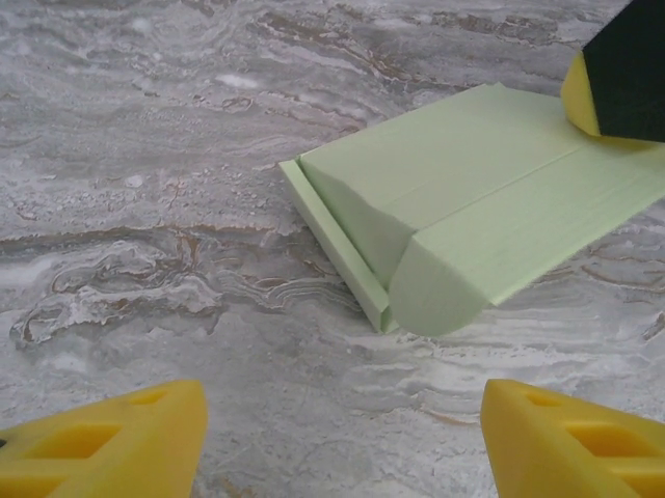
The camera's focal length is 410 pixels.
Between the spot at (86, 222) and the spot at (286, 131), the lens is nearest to the spot at (86, 222).
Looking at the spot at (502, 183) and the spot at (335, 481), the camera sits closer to the spot at (502, 183).
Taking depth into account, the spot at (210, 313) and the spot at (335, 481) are 0.104 m apart.
